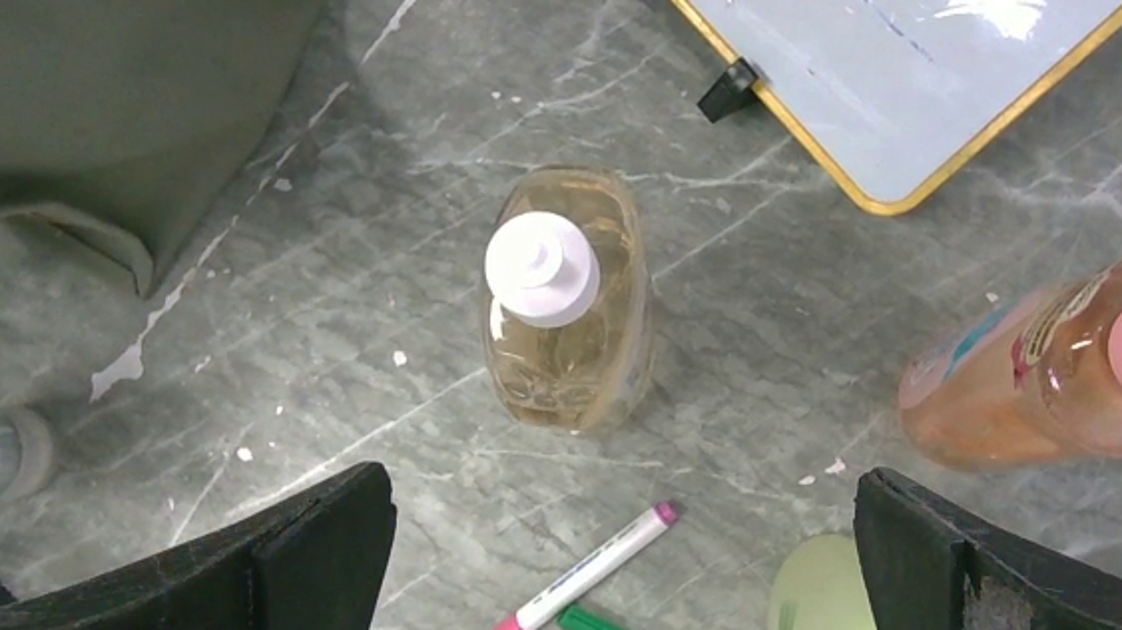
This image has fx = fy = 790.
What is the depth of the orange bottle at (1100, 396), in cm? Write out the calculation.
Physical size ~ 5.3 cm
Opposite edges: (1062, 286), (1121, 456)
Apparent size = sqrt((1121 - 1062)**2 + (456 - 286)**2) = 180 px
Distance from the camera = focal length * physical size / apparent size = 790 * 5.3 / 180 = 23.3 cm
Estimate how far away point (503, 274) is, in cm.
21.3
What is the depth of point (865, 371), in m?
0.391
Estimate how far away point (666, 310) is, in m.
0.397
